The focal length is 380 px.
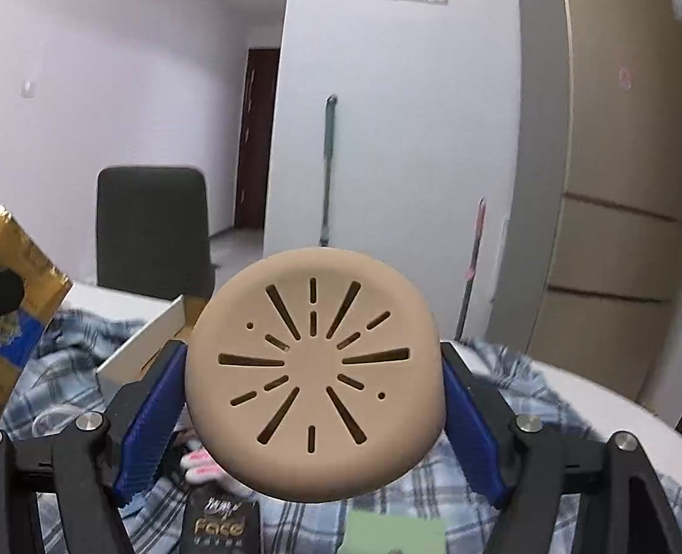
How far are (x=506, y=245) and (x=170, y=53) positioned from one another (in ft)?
8.83

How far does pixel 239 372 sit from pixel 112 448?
0.145ft

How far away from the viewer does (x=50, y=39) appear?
1.19 meters

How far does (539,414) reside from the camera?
0.29m

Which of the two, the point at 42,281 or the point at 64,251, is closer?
the point at 42,281

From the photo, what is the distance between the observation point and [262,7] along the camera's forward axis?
9.835ft

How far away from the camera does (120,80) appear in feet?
6.12

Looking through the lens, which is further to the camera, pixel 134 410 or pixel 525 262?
pixel 525 262

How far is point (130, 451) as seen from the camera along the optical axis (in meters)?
0.07

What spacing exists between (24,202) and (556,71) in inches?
90.83

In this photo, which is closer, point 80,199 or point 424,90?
point 424,90

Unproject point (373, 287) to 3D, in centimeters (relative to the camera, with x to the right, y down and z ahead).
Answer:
(1.0, 0.3, 11.4)

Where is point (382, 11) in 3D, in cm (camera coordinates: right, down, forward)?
(18.5, -100.9, 117.5)

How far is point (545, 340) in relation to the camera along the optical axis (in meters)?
0.95

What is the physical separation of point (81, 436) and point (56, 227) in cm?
221.5

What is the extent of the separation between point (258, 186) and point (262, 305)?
13.712 feet

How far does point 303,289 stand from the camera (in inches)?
4.54

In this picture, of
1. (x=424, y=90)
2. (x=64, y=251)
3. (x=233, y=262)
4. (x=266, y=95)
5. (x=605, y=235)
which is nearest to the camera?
(x=605, y=235)

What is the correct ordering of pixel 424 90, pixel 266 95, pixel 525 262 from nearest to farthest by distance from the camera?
pixel 525 262
pixel 424 90
pixel 266 95

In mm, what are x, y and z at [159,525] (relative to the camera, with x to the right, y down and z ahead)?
(-112, 166, 185)

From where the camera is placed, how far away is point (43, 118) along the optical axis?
53.10 inches

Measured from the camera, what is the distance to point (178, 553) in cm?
16.9

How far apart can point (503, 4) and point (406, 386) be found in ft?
5.25
